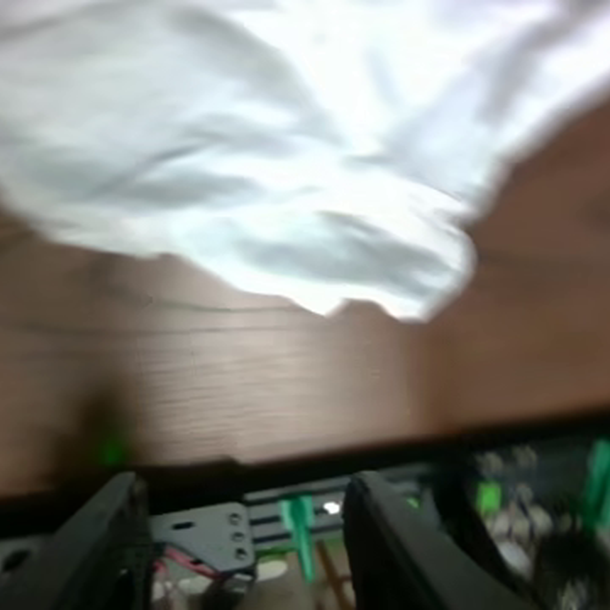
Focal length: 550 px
How much should the claw move across and up or down to aim at the white cloth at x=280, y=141, in cm?
=> 1.7 cm right, 2.3 cm up
From where this photo was taken, how far away is the white cloth, in cm?
=> about 28.8 cm
